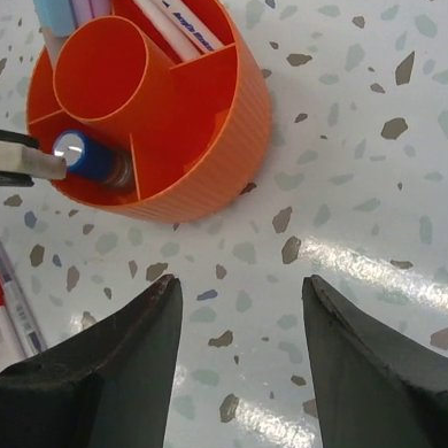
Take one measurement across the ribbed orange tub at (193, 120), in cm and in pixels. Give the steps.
Real size ≈ 13.5 cm
Edges: (77, 31), (235, 197)
Size in the image = √((235 − 77)² + (197 − 31)²) = 229 px
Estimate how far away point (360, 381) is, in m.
0.08
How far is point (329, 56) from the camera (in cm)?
34.0
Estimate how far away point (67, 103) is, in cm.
25.5
